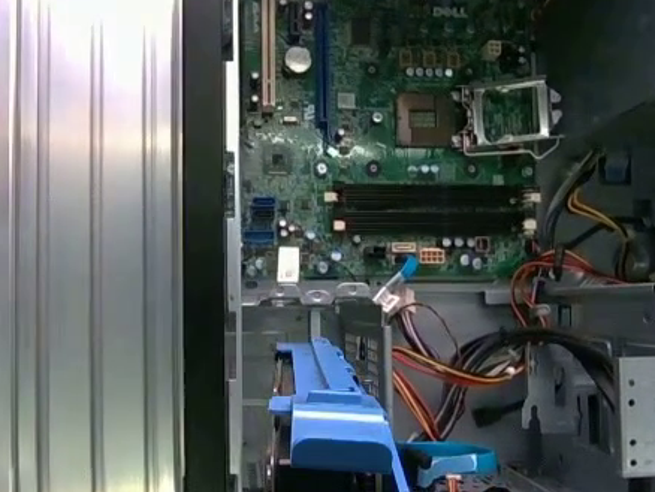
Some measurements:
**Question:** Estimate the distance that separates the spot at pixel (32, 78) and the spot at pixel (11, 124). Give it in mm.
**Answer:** 39 mm

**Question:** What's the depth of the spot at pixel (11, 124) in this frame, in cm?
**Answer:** 43 cm

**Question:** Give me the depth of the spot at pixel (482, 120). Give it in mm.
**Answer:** 460 mm

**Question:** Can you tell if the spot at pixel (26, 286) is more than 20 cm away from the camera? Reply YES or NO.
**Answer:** YES

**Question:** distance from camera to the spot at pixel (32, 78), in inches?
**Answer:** 17 in

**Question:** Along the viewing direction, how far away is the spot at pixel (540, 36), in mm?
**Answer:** 471 mm

